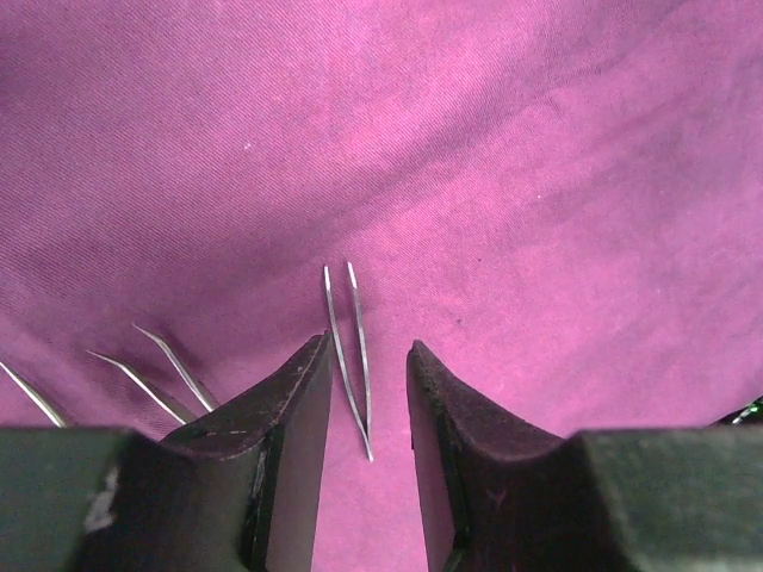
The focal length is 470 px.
how far is the thin metal instrument at 364,423 away from the gripper tips
Use a full sentence. The separation between the fingertips and the thin metal instrument at 364,423 measures 6 centimeters.
